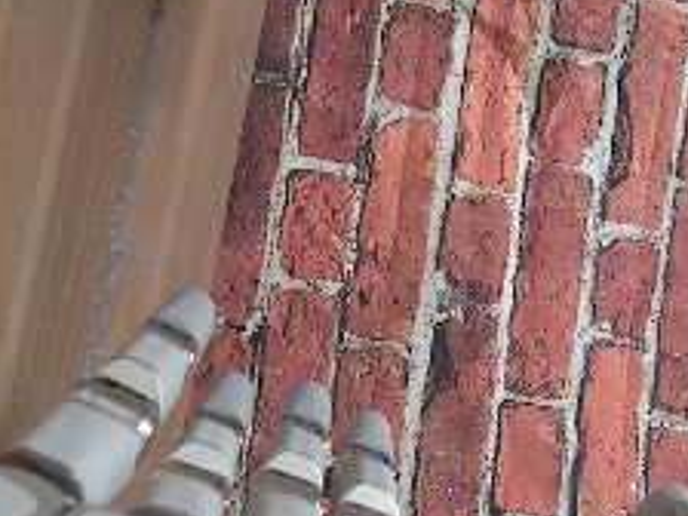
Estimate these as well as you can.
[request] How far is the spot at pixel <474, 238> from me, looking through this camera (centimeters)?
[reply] Looks like 59.0 cm.
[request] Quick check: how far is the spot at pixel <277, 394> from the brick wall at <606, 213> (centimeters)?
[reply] Close to 31.9 cm.
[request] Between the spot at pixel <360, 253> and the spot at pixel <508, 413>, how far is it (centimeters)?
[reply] ~17.4 cm
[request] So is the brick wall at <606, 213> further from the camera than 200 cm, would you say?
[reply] nope
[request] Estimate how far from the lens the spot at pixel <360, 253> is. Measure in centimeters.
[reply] Looks like 58.0 cm.
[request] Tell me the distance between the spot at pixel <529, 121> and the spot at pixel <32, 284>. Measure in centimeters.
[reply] About 48.1 cm.
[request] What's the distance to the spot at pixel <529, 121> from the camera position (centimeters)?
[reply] Somewhere near 61.7 cm.
